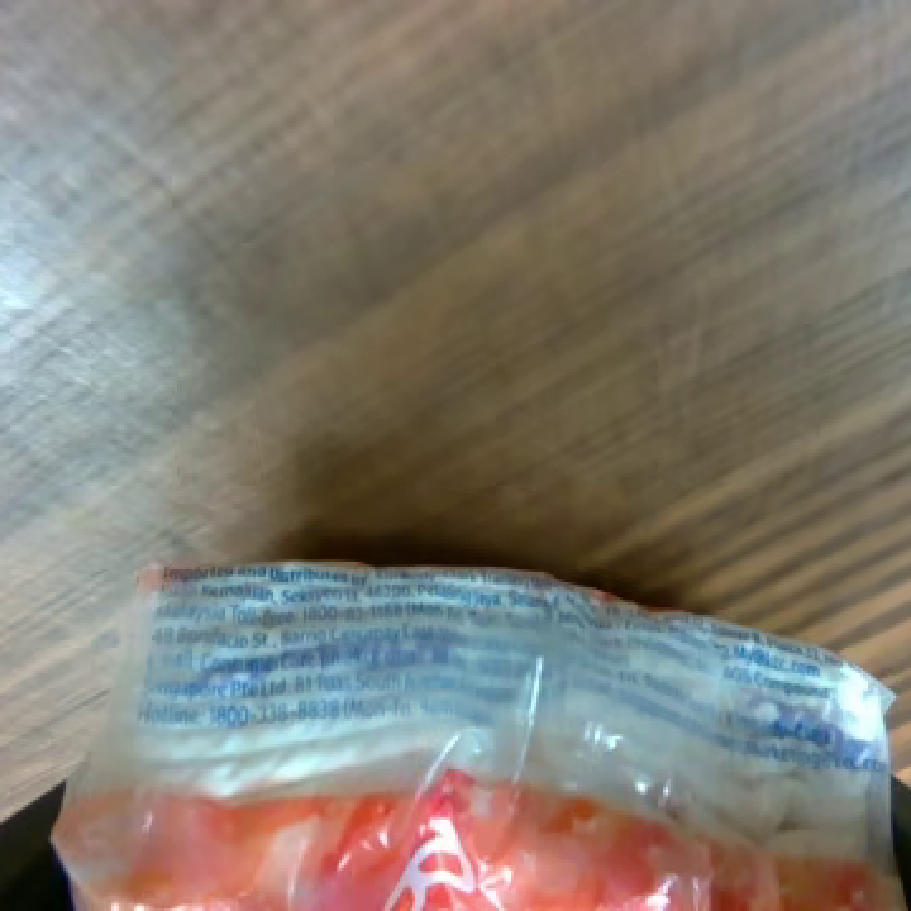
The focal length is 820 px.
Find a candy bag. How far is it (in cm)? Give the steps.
Position in the image: (408, 737)
Edge pixels: (102, 737), (884, 737)
Size in the image = 884 - 102 = 782 px
True size ≈ 7.2 cm
Depth = focal length * true size / size in the image = 820 * 7.2 / 782 = 7.5 cm
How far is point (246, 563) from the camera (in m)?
0.092
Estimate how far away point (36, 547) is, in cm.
9.0
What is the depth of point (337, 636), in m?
0.073
